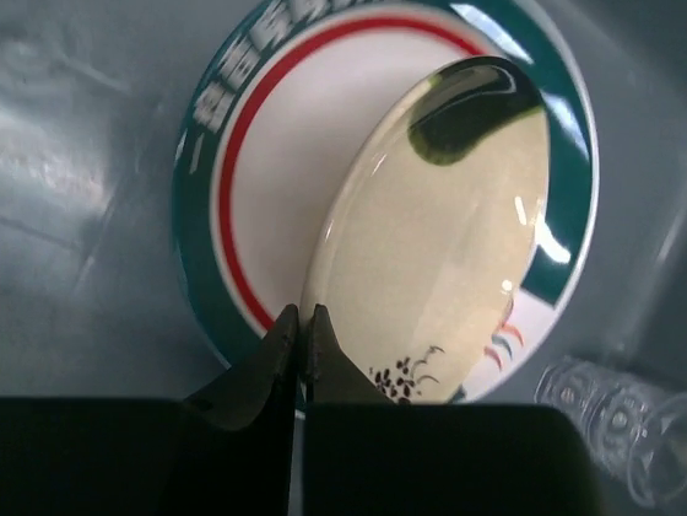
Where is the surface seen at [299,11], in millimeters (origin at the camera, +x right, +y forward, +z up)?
(-16, 181, 93)

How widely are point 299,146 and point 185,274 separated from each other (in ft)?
0.230

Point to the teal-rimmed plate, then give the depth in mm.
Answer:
[264, 157], 193 mm

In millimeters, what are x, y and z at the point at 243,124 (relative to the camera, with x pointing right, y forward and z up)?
(-38, 183, 51)

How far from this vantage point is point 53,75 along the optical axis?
7.19 inches

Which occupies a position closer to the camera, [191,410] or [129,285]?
[191,410]

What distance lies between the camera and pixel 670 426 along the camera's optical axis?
0.282m

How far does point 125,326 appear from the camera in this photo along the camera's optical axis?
208mm

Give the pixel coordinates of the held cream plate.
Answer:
[448,243]

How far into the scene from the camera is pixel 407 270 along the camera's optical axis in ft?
0.637

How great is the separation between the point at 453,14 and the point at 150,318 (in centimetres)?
18.3

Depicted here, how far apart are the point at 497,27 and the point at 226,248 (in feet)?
0.475

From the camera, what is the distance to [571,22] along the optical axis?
26.7 centimetres

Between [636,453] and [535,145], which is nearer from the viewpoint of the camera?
[535,145]

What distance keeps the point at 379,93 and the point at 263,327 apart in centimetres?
11.0

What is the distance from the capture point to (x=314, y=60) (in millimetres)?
190

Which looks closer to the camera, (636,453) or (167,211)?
(167,211)

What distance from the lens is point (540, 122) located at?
0.202m

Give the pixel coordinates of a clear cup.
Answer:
[626,415]

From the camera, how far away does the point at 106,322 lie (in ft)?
0.672
